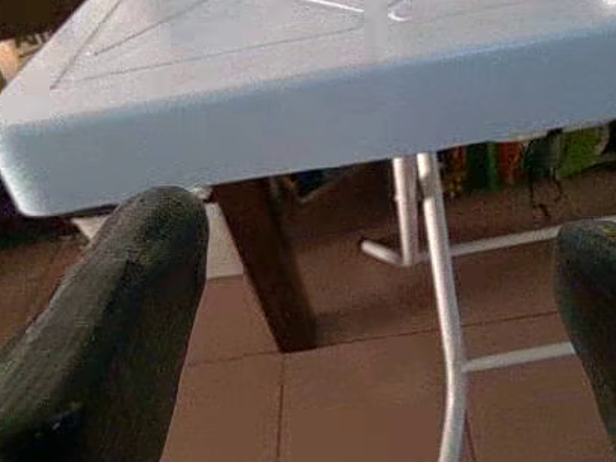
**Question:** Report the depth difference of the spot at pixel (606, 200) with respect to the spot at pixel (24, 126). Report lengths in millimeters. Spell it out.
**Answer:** Nine hundred twenty-eight millimetres.

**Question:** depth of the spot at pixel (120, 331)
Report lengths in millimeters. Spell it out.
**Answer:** Sixty-eight millimetres.

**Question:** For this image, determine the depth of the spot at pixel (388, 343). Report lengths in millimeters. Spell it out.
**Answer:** One thousand fifty-nine millimetres.

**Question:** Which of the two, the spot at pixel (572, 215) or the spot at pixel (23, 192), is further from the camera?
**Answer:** The spot at pixel (572, 215).

